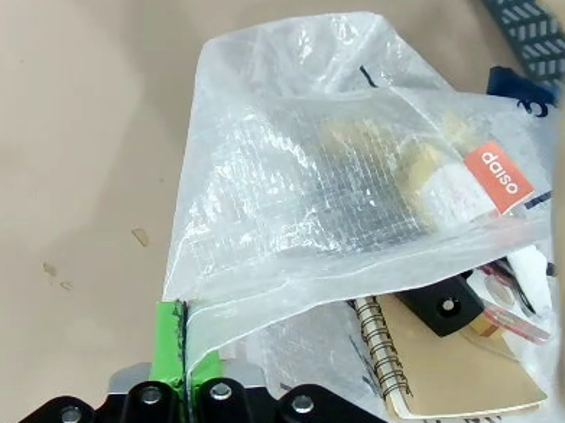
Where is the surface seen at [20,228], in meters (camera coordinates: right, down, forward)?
(-0.154, 0.011, 0.283)

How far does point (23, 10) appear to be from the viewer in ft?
0.884

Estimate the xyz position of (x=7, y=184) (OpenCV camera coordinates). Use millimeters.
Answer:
(-160, -16, 278)

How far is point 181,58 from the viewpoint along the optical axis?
306 mm

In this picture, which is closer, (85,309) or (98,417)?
(98,417)

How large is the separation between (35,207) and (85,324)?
79 millimetres

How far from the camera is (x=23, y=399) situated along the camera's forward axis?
0.959 ft

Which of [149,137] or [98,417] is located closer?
[98,417]

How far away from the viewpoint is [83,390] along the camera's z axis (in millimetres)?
306

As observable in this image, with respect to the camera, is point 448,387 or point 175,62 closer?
point 448,387

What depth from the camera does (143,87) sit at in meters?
0.300

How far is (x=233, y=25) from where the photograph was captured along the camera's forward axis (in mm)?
315

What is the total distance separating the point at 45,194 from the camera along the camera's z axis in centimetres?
28.7

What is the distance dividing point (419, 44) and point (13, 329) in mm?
340

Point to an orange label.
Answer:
(494, 173)

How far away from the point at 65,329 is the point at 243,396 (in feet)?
0.766

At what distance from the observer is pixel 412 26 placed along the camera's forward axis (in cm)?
36.0

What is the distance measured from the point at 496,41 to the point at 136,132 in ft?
0.963
